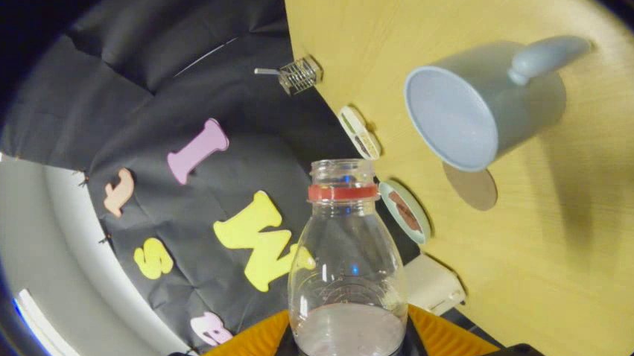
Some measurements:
A string stretched from the round brown coaster at (471,186) to the surface at (164,154) would measure 43.4 inches.
Between the round brown coaster at (471,186) and the surface at (300,198), the more distant from the lens is the surface at (300,198).
The depth of the surface at (164,154) is 36.5 inches.
The estimated distance from the surface at (300,198) to the surface at (548,186) is 28.9 inches.
The depth at the surface at (471,239) is 12.7 inches.
Comparing the surface at (433,46) with the surface at (548,186), the object at greater depth is the surface at (433,46).
distance from the surface at (433,46) to the surface at (471,239) is roughly 12.9 inches
